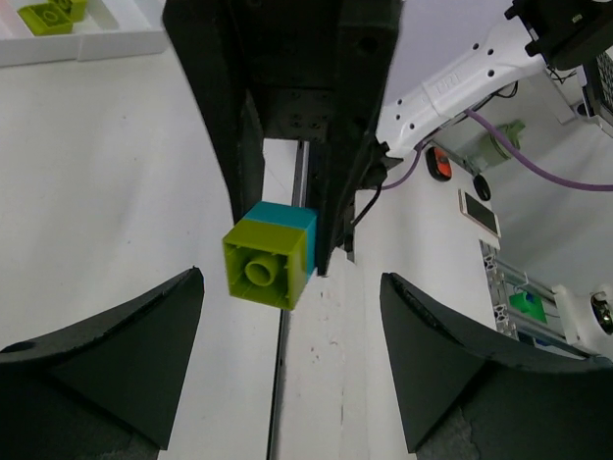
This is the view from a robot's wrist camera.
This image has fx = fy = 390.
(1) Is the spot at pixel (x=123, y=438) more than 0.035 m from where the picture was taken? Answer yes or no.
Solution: yes
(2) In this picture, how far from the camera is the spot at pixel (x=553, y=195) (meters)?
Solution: 1.234 m
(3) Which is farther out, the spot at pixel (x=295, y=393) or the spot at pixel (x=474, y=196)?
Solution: the spot at pixel (x=474, y=196)
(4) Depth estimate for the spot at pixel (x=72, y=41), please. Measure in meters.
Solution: 0.423 m
